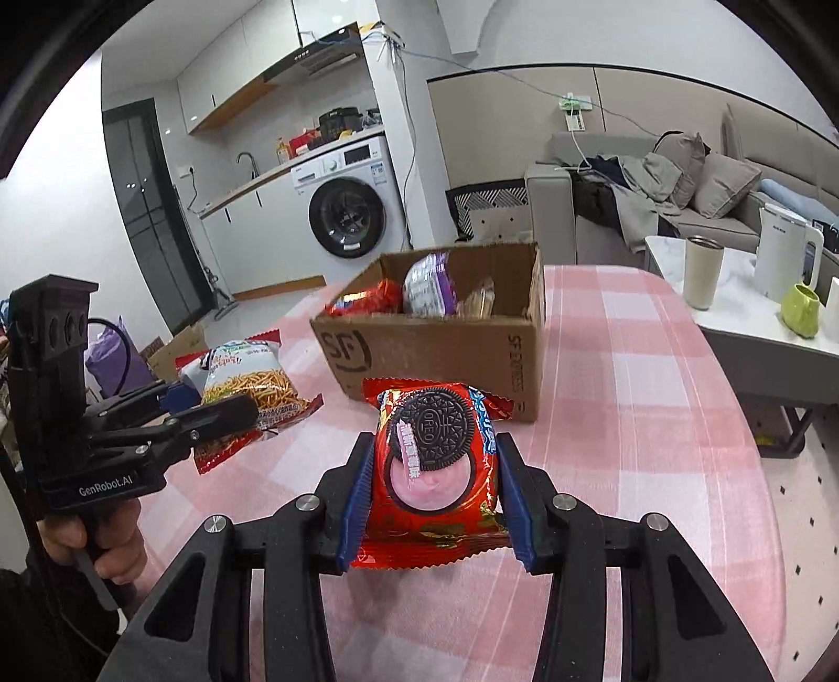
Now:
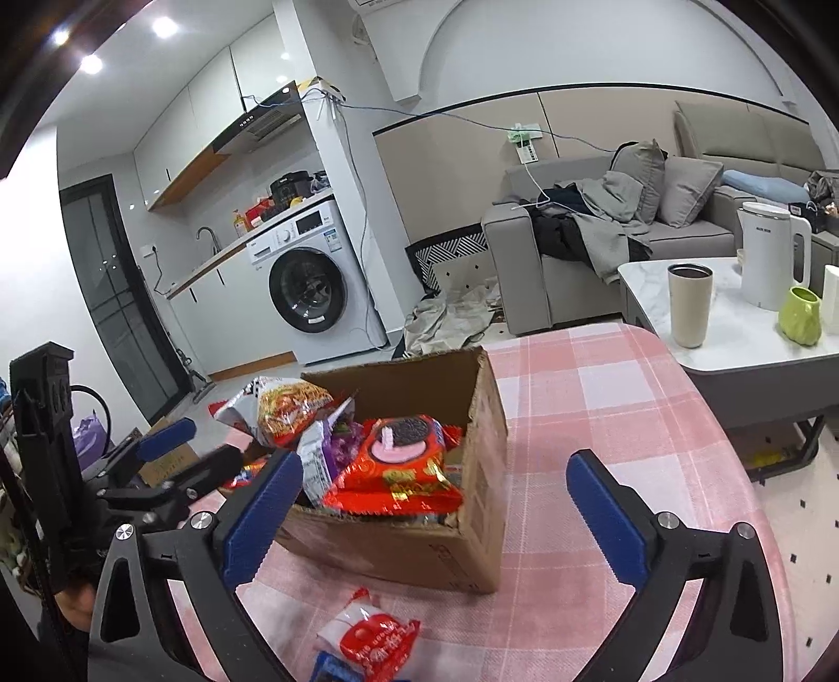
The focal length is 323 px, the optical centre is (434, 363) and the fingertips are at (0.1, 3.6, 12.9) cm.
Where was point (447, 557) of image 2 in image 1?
[516, 357]
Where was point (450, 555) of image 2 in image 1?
[520, 354]
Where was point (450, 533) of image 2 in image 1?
[524, 323]
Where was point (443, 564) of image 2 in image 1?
[510, 368]
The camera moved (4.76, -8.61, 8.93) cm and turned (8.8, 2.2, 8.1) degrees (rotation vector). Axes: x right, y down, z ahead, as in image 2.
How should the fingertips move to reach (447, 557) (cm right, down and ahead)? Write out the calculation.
Match in image 1: (516, 357)
Lens distortion: too large to triangulate
Depth by eye ≈ 15.9 cm
Right of the camera ≈ 0.7 cm
Down from the camera ≈ 11.0 cm
Offset = (right, down, depth) - fingertips = (0.7, 11.0, 15.9) - (0.1, 3.6, 12.9) = (0.6, 7.4, 3.0) cm
Between the fingers? no
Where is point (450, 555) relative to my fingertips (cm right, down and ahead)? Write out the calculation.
Match in image 1: (520, 354)
Lens distortion: too large to triangulate
Depth by eye ≈ 15.6 cm
Right of the camera ≈ 0.9 cm
Down from the camera ≈ 10.7 cm
Offset = (right, down, depth) - fingertips = (0.9, 10.7, 15.6) - (0.1, 3.6, 12.9) = (0.8, 7.1, 2.7) cm
Between the fingers? no
